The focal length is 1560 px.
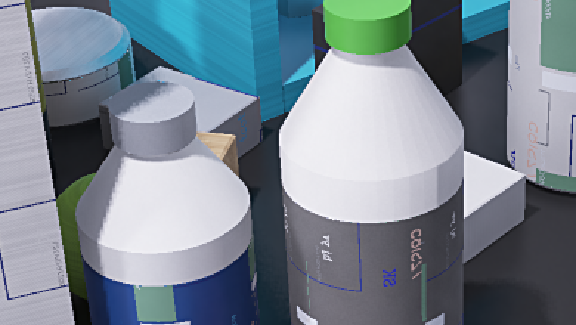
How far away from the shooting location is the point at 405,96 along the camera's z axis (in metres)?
0.538

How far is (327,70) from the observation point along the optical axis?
544mm

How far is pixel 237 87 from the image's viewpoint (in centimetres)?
82.5

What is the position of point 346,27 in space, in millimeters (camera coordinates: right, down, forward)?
(20, -46, 528)

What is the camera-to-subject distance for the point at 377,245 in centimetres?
54.9

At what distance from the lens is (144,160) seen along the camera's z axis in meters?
0.547

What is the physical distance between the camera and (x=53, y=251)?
1.762ft

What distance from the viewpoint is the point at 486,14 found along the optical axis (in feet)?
2.907

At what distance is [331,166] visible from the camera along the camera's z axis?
1.767 feet

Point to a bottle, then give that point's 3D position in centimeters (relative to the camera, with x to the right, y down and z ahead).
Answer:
(374, 229), at (3.0, 2.3, 54.5)
